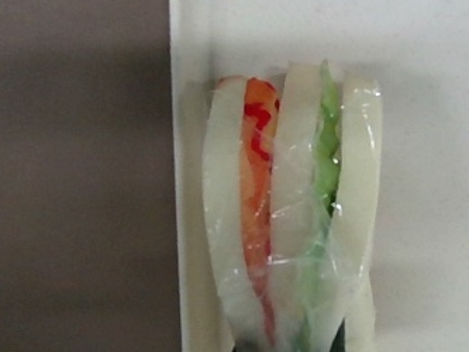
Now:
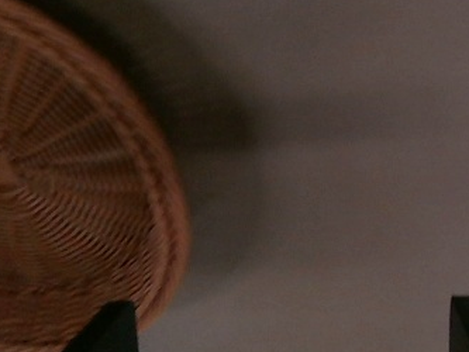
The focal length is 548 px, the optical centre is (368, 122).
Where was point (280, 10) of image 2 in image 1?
out of view
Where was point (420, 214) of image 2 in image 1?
out of view
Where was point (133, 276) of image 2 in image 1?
out of view
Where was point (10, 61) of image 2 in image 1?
out of view
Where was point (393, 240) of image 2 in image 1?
out of view
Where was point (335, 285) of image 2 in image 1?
out of view
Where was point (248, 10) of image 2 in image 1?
out of view
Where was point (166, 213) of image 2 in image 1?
out of view
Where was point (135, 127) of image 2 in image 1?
out of view
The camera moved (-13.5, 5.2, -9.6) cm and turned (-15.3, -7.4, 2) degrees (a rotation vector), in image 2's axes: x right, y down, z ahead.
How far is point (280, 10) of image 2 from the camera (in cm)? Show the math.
In image 1: out of view, so can't triangulate
Estimated depth ≈ 32.6 cm
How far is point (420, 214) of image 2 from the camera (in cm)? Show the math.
In image 1: out of view, so can't triangulate
Estimated depth ≈ 38.6 cm
